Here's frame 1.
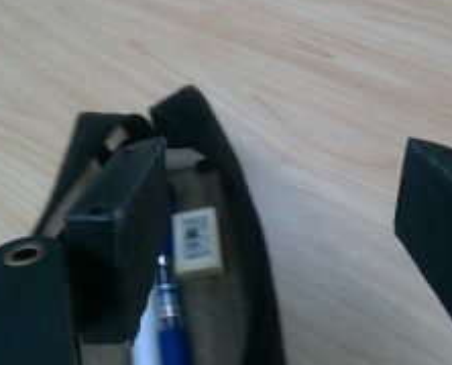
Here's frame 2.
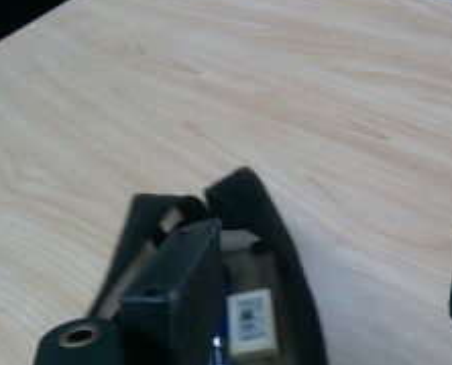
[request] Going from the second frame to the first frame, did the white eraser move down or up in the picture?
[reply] up
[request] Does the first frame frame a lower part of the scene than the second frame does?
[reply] yes
